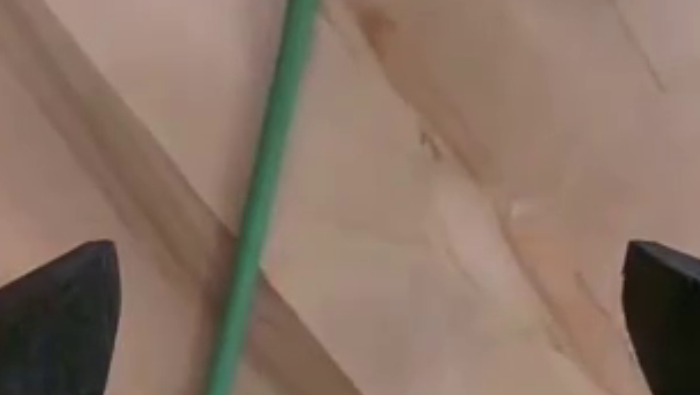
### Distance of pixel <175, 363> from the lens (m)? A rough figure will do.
0.14 m

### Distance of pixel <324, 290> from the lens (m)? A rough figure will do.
0.14 m

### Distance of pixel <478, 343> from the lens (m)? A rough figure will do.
0.14 m

